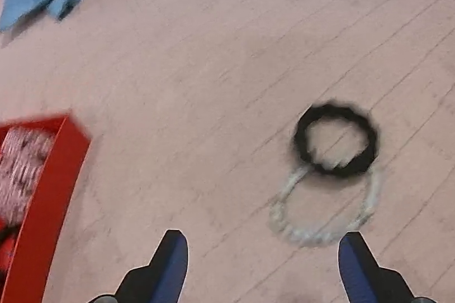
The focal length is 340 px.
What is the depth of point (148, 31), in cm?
33.8
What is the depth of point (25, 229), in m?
0.18
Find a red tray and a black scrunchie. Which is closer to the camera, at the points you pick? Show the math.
Red tray: pixel (27, 258), depth ≈ 18.2 cm
Black scrunchie: pixel (325, 112), depth ≈ 22.2 cm
Compare the depths: 18.2 < 22.2
Closer to the camera: red tray
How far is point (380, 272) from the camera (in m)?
0.09
